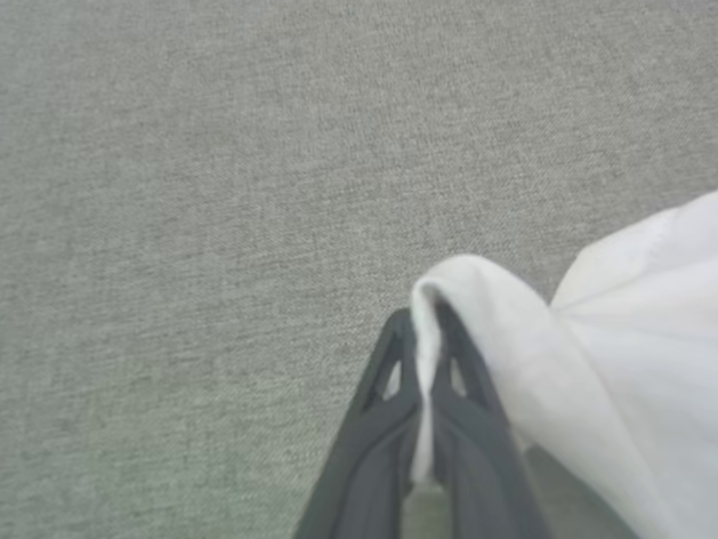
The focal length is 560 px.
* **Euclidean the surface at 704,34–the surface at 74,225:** 8.0 inches
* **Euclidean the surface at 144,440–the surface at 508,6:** 6.9 inches
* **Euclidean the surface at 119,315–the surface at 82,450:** 1.3 inches
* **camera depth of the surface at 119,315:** 6.0 inches
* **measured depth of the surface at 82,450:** 5.3 inches
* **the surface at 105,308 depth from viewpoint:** 6.1 inches
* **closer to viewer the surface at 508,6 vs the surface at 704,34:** the surface at 704,34
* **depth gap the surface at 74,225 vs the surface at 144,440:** 1.6 inches
